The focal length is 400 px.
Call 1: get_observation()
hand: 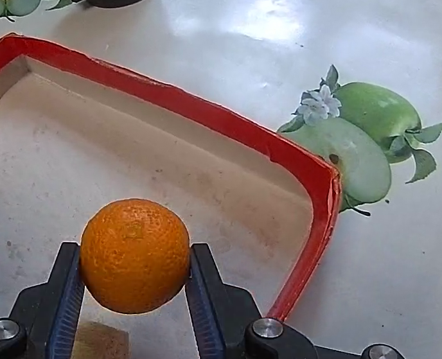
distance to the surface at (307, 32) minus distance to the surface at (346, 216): 0.06 m
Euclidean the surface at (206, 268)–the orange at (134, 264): 0.02 m
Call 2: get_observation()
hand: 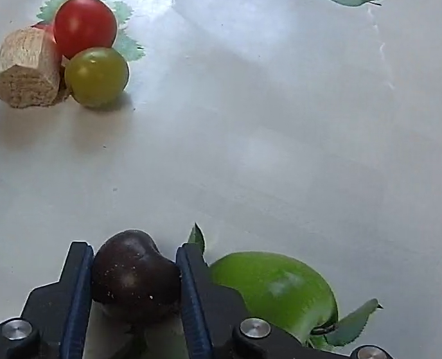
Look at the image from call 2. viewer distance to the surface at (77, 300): 0.09 m
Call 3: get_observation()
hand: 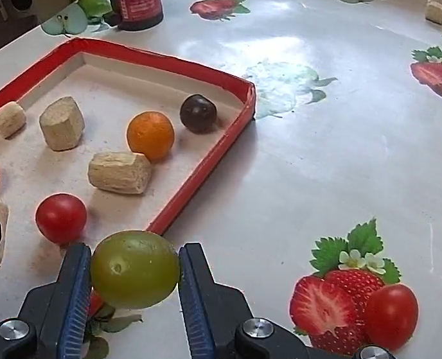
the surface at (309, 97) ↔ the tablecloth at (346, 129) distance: 0.05 m
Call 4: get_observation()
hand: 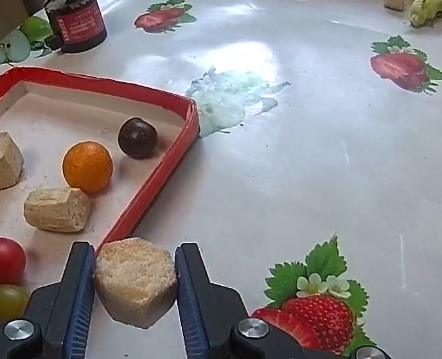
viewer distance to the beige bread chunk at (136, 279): 0.11 m
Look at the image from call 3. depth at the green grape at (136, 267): 0.11 m
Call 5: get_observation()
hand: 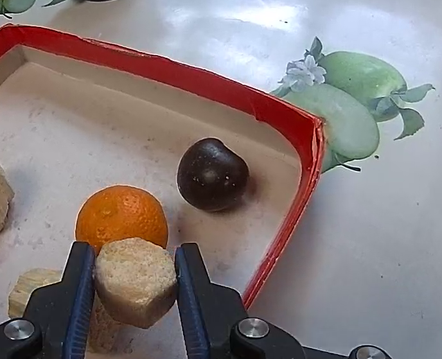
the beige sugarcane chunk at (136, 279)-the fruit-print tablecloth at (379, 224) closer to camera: the beige sugarcane chunk
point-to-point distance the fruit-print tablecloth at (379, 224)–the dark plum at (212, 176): 0.07 m
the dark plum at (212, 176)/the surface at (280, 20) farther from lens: the surface at (280, 20)
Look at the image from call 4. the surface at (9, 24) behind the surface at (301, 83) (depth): 1.41 m
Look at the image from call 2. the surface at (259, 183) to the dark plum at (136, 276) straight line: 0.06 m
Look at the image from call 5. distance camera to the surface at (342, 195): 0.16 m
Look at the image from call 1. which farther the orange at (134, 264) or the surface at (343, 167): the surface at (343, 167)
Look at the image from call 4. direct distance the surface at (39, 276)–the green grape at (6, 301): 0.03 m
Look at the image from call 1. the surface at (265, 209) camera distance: 0.17 m
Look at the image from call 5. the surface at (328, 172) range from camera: 0.17 m
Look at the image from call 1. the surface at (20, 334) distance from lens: 0.07 m
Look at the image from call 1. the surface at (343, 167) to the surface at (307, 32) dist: 0.10 m
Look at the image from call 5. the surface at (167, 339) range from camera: 0.14 m
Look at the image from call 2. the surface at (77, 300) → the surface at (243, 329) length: 0.04 m
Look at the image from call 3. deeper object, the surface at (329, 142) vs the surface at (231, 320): the surface at (329, 142)
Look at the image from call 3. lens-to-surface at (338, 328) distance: 0.20 m
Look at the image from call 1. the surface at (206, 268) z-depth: 0.10 m
